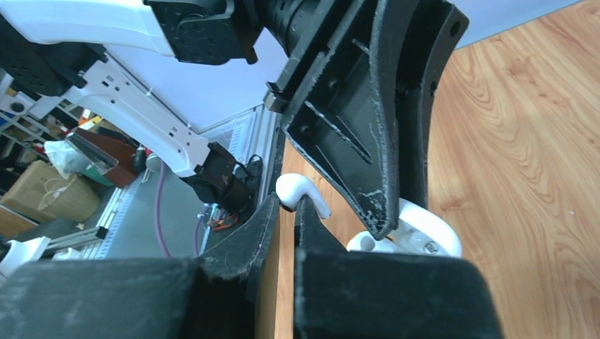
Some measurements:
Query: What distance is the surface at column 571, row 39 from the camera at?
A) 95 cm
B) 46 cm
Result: B
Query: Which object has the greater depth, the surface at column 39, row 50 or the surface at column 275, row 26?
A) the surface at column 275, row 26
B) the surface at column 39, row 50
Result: B
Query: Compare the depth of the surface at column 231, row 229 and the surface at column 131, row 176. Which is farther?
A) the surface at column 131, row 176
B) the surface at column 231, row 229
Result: A
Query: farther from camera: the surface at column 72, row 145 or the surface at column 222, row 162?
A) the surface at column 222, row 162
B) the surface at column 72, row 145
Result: B
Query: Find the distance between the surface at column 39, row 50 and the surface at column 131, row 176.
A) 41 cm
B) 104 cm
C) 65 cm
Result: C
